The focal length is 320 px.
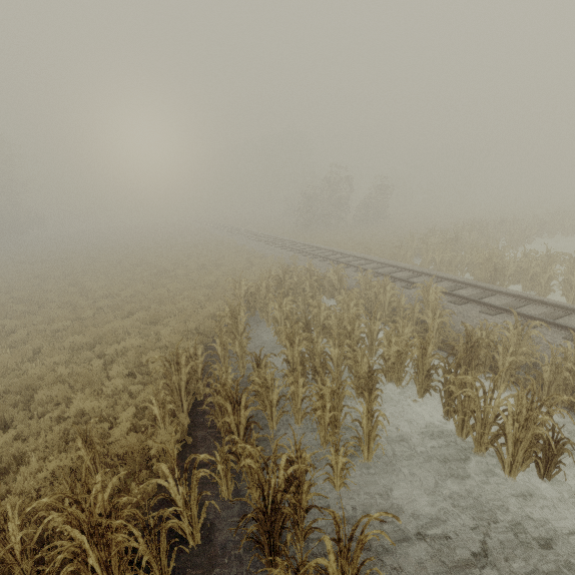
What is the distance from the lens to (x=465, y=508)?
5178 mm

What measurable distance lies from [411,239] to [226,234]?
79.2 feet

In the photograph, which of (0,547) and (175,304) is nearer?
(0,547)

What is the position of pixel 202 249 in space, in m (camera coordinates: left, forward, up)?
(7.62, 29.01, 3.38)

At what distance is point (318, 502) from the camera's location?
5.43 m

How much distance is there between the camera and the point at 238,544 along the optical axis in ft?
15.9

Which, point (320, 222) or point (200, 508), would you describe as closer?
point (200, 508)

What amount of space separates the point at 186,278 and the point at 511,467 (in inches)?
721

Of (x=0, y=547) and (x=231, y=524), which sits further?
(x=231, y=524)

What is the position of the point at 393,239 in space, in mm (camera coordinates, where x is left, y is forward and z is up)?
(-9107, 27595, 4101)

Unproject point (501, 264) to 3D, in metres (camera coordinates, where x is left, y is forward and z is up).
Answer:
(-9.85, 14.66, 1.04)

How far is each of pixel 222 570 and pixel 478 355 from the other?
6615 millimetres

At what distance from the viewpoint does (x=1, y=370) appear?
10.1m

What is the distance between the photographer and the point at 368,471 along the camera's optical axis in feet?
19.6

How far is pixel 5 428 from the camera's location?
789cm

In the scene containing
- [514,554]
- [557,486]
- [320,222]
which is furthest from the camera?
[320,222]

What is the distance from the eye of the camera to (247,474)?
17.5 feet

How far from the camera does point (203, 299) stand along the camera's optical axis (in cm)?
1576

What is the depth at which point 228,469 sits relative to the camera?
17.5 ft

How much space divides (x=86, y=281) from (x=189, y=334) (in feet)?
40.8

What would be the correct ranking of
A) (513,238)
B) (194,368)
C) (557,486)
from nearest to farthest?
1. (557,486)
2. (194,368)
3. (513,238)
